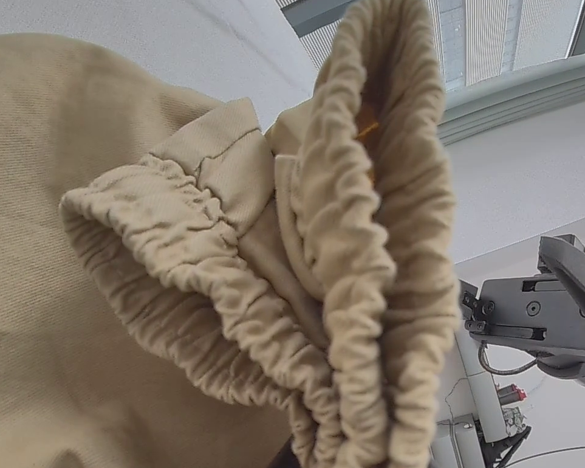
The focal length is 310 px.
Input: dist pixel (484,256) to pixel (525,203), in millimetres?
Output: 410 millimetres
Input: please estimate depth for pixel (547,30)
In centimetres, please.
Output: 119.1 centimetres
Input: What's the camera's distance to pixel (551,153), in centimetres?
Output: 151.8 centimetres
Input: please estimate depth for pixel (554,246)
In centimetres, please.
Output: 10.6 centimetres
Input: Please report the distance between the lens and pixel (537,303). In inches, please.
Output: 6.6 inches
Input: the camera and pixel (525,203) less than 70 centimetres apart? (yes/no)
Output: No
